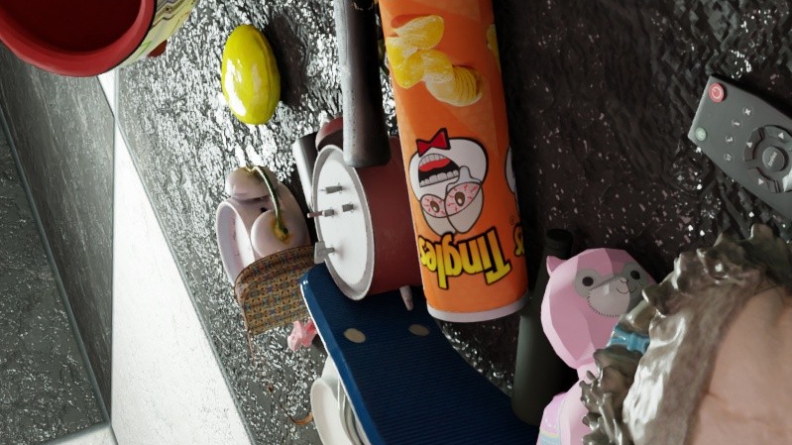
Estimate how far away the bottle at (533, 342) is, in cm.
51.7
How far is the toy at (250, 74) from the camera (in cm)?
83.1
